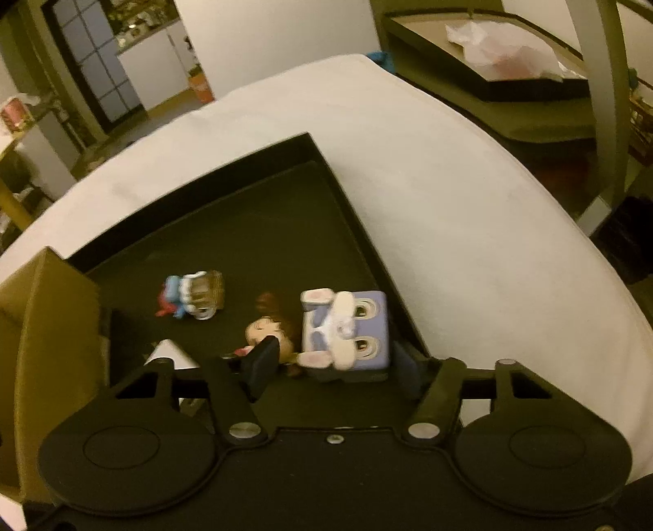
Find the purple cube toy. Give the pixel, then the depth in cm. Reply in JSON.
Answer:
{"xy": [347, 333], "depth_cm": 14.4}

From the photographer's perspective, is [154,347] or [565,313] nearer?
[565,313]

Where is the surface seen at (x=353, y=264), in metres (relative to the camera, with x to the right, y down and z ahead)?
(0.012, -0.004, 0.209)

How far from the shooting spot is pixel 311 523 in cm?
3.4

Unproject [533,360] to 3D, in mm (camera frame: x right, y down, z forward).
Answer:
(116, 53, 145)

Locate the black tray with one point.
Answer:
(327, 163)

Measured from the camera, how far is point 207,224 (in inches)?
10.29

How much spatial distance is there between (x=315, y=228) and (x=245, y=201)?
0.269ft

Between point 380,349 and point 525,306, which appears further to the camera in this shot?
point 525,306

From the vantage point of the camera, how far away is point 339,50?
1257mm

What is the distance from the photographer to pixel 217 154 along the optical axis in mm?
365

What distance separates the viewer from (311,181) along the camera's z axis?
263mm

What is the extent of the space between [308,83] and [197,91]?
178.1 cm

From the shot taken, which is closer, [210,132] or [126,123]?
[210,132]

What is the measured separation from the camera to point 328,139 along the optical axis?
318mm

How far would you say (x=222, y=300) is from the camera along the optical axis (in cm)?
21.1

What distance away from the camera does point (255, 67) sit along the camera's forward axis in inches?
47.47

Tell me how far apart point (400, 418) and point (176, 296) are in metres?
0.171

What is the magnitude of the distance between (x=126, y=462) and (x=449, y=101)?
19.40 inches
